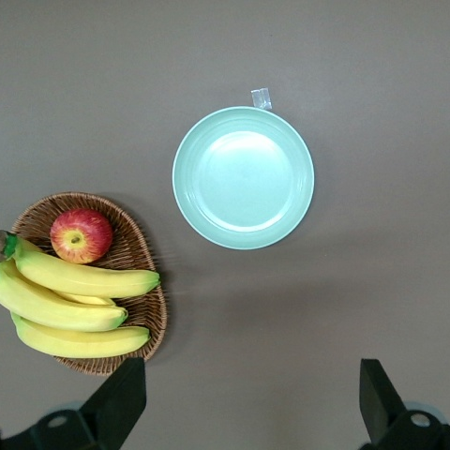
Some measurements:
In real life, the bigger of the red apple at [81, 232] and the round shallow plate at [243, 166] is the round shallow plate.
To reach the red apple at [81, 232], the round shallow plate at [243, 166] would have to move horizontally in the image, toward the left.
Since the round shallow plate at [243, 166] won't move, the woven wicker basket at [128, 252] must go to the right in the image to meet it.
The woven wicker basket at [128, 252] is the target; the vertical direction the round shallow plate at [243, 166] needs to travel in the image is down.
